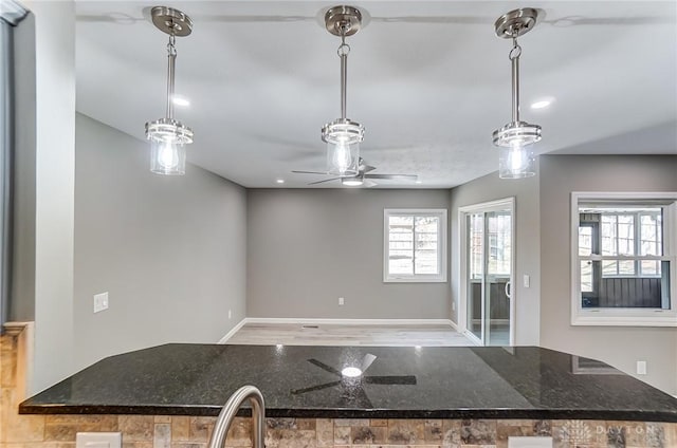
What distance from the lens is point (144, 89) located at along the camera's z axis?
5.80ft

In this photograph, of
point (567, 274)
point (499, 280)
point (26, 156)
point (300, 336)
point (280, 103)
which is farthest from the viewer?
point (300, 336)

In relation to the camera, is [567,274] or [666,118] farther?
[567,274]

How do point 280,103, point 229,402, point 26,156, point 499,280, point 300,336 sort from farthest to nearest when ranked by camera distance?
1. point 300,336
2. point 499,280
3. point 280,103
4. point 26,156
5. point 229,402

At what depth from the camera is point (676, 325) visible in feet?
10.3

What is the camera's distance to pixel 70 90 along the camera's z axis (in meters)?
1.05

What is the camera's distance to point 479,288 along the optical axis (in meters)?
4.84

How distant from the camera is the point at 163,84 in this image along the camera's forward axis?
1705mm

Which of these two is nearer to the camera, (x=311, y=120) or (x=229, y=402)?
(x=229, y=402)

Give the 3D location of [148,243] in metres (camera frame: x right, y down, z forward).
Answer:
(-1.80, 0.19, 2.94)

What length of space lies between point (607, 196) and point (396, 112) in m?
2.64

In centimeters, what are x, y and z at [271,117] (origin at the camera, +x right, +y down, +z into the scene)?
(-48, -76, 221)

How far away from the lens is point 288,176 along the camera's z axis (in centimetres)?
463

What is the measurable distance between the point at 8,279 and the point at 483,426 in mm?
1428

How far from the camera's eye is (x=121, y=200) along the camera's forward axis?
2.55 meters

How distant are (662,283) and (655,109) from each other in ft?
7.45

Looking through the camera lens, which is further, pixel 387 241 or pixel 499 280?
pixel 387 241

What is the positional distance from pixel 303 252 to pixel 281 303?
3.41 feet

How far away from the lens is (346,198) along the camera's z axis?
19.1 ft

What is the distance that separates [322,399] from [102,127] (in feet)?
8.51

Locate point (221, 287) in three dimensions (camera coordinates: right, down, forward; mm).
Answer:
(-1772, 970, 4695)

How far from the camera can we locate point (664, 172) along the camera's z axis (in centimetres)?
317

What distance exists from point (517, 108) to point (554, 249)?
263cm
